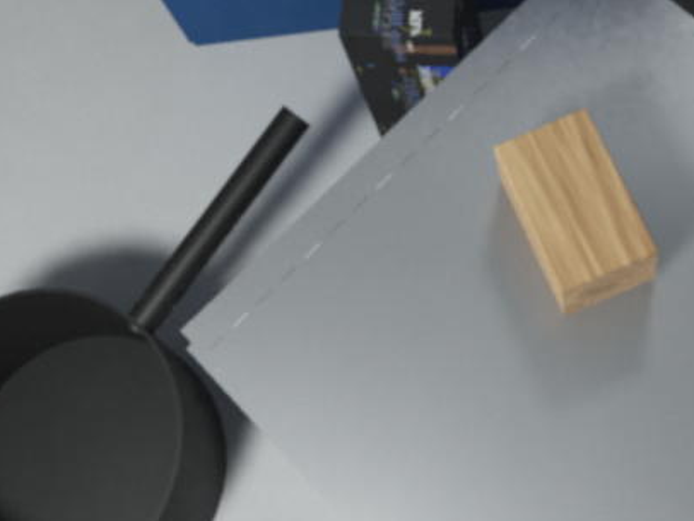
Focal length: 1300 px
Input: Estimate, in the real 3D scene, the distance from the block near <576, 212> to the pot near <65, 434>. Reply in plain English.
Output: The 3D distance between the block near <576, 212> and the pot near <65, 434> comes to 512 mm.
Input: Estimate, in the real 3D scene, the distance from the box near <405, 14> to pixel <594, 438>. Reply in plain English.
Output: The 3D distance between the box near <405, 14> and pixel <594, 438> comes to 305 mm.
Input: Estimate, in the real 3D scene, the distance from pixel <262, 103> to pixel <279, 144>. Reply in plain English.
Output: The 3D distance between pixel <262, 103> and pixel <279, 144> comes to 174 mm.
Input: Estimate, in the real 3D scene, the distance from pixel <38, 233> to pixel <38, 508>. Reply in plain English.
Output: The 3D distance between pixel <38, 233> and pixel <38, 508> comes to 206 mm.
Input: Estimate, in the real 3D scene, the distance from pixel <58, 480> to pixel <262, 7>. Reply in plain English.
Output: The 3D distance between pixel <58, 480> and pixel <262, 7> comes to 371 mm.
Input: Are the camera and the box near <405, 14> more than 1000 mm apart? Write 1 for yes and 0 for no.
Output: 0
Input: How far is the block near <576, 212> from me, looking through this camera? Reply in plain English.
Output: Looking through the camera, the block near <576, 212> is about 545 mm away.
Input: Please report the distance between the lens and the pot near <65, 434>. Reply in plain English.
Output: The distance from the camera to the pot near <65, 434> comes out to 937 mm.
